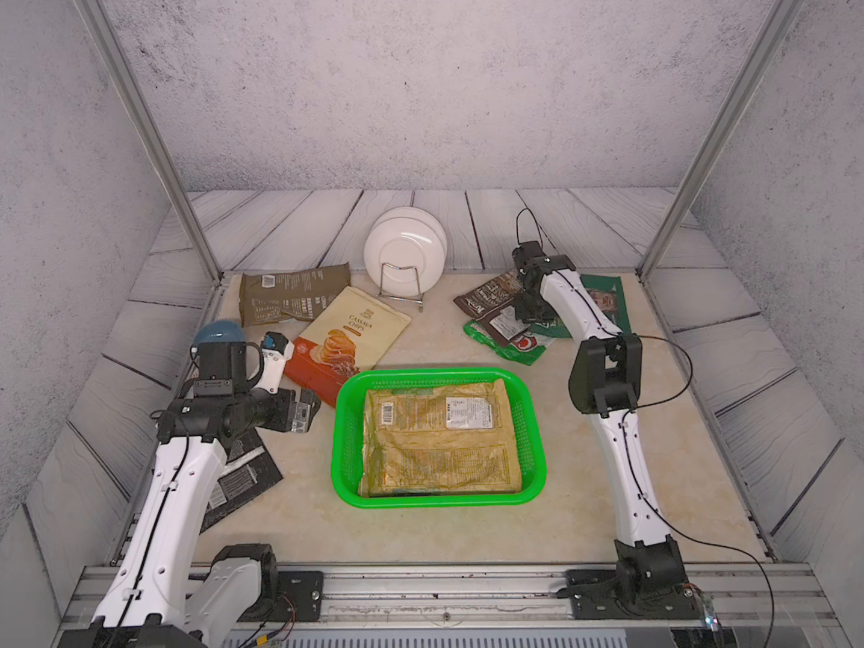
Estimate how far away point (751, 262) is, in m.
0.893
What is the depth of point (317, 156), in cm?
101.7
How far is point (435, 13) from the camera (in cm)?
80.8
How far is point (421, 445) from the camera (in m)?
0.876
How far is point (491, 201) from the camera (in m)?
1.097
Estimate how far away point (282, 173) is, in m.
1.052
